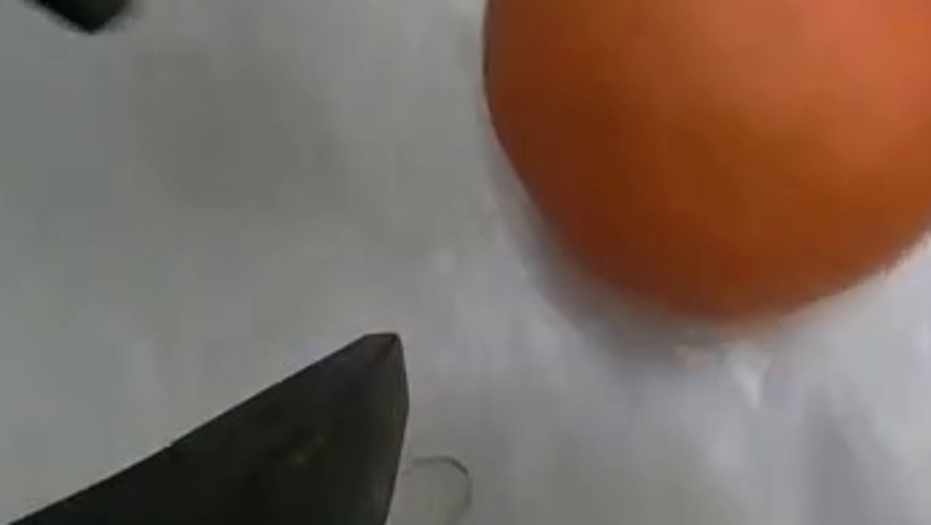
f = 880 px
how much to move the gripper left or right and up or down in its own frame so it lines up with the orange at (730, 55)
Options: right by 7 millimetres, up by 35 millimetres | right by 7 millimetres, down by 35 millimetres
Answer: right by 7 millimetres, up by 35 millimetres
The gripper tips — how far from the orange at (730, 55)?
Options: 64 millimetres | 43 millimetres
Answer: 43 millimetres
